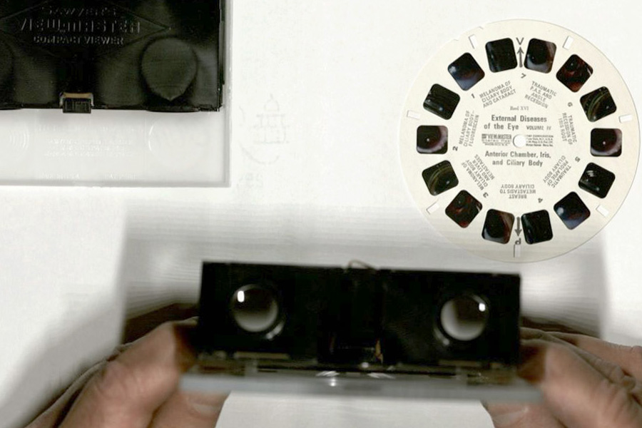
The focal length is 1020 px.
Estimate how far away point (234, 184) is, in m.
0.363
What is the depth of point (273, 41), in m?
0.362
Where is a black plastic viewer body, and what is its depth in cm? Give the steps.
Pixel: (358, 317)
Edges: (201, 314), (518, 323)
Apparent size = √((518 - 201)² + (323 - 314)²) = 317 px
True size ≈ 9.8 cm
Depth = focal length · true size / apparent size = 1020 · 9.8 / 317 = 31.5 cm
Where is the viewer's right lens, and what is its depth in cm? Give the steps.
Pixel: (255, 309)
Edges: (239, 288), (270, 329)
Apparent size = √((270 - 239)² + (329 - 288)²) = 51 px
True size ≈ 1.6 cm
Depth = focal length · true size / apparent size = 1020 · 1.6 / 51 = 32.0 cm
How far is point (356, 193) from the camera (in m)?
0.363
